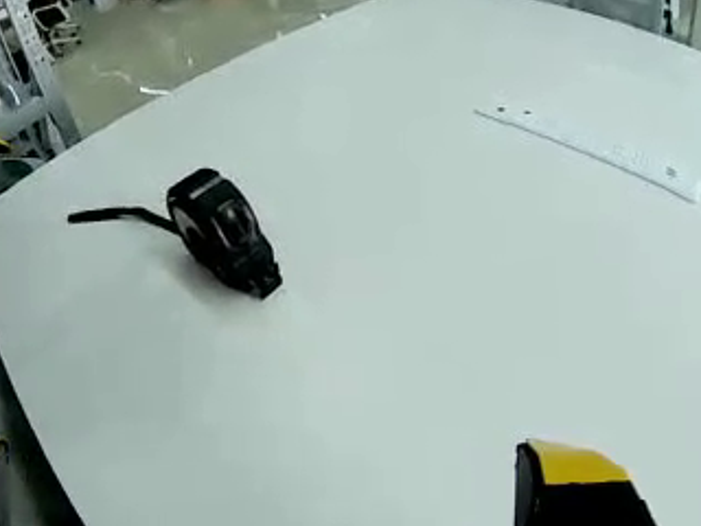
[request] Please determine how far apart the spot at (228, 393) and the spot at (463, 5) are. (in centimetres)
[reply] Somewhere around 89.5 cm.
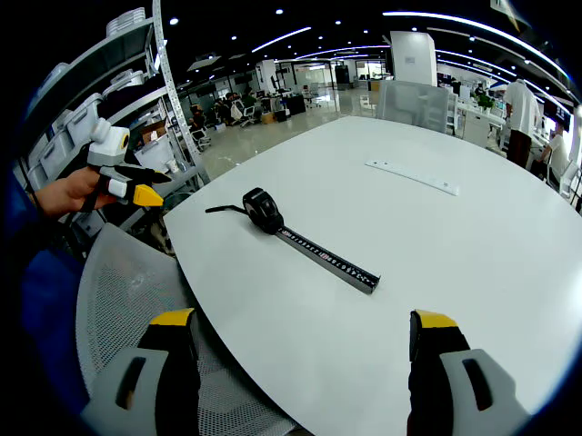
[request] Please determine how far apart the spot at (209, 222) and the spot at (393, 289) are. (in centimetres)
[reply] Somewhere around 45.5 cm.
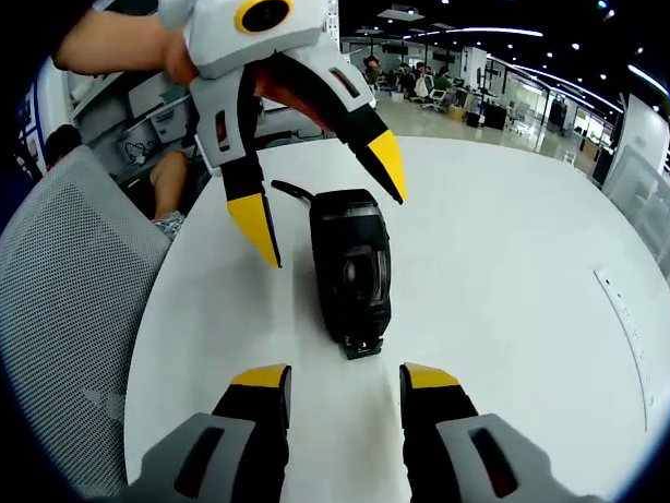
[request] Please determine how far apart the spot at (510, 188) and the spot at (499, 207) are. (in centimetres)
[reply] Somewhere around 9.2 cm.
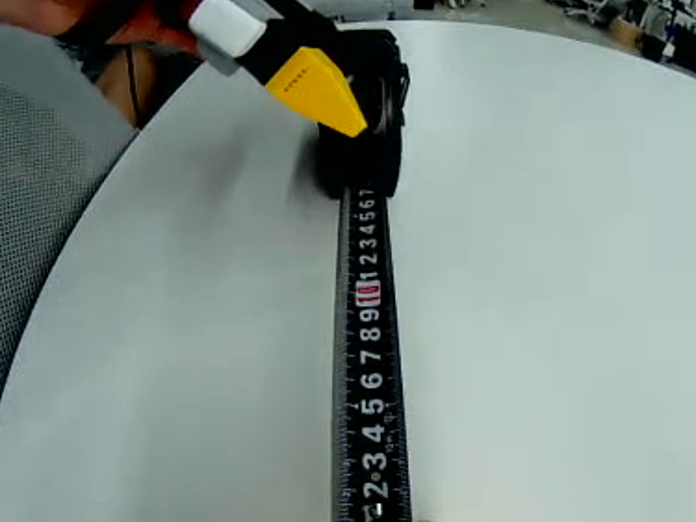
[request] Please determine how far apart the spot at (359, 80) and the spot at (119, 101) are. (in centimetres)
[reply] Somewhere around 87.0 cm.
